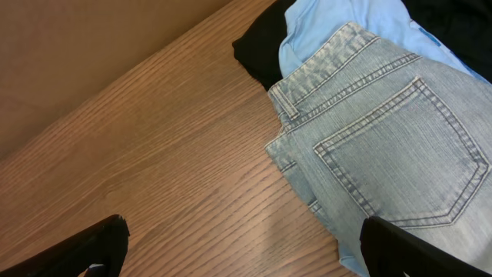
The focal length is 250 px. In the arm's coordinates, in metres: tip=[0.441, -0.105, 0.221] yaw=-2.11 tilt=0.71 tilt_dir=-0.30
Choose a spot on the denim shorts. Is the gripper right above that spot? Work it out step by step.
Denim shorts: at (380, 149)
Going straight down, the gripper lands at: (281, 211)
Offset right in the image ≈ 0.106 m
Offset up in the image ≈ 0.064 m
Image right, in the arm's axes = (cos(yaw), sin(yaw)) = (cos(-2.11), sin(-2.11)) = (-0.513, -0.858)
Image up, in the arm's axes = (-sin(yaw), cos(yaw)) = (0.858, -0.513)
Move = offset right * image right + offset up * image up = 0.106 * (-0.513, -0.858) + 0.064 * (0.858, -0.513) = (0.001, -0.124) m
Goal = tip + move = (0.441, -0.105) + (0.001, -0.124) = (0.442, -0.229) m
Length of the move = sqrt(0.001^2 + (-0.124)^2) = 0.124 m
Lined up (within 0.02 m)? 0.124 >= 0.02, so no
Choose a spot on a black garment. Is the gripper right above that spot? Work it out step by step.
Black garment: at (257, 45)
Going straight down, the gripper lands at: (281, 211)
Offset right in the image ≈ -0.023 m
Offset up in the image ≈ 0.218 m
Image right, in the arm's axes = (cos(yaw), sin(yaw)) = (cos(-2.11), sin(-2.11)) = (-0.513, -0.858)
Image up, in the arm's axes = (-sin(yaw), cos(yaw)) = (0.858, -0.513)
Move = offset right * image right + offset up * image up = -0.023 * (-0.513, -0.858) + 0.218 * (0.858, -0.513) = (0.199, -0.092) m
Goal = tip + move = (0.441, -0.105) + (0.199, -0.092) = (0.640, -0.197) m
Length of the move = sqrt(0.199^2 + (-0.092)^2) = 0.219 m
Lined up (within 0.02 m)? 0.219 >= 0.02, so no
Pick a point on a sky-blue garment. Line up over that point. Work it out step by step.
Sky-blue garment: at (317, 18)
Going straight down, the gripper lands at: (281, 211)
Offset right in the image ≈ 0.057 m
Offset up in the image ≈ 0.237 m
Image right, in the arm's axes = (cos(yaw), sin(yaw)) = (cos(-2.11), sin(-2.11)) = (-0.513, -0.858)
Image up, in the arm's axes = (-sin(yaw), cos(yaw)) = (0.858, -0.513)
Move = offset right * image right + offset up * image up = 0.057 * (-0.513, -0.858) + 0.237 * (0.858, -0.513) = (0.174, -0.170) m
Goal = tip + move = (0.441, -0.105) + (0.174, -0.170) = (0.615, -0.275) m
Length of the move = sqrt(0.174^2 + (-0.170)^2) = 0.243 m
Lined up before moving (within 0.02 m)? 0.243 >= 0.02, so no
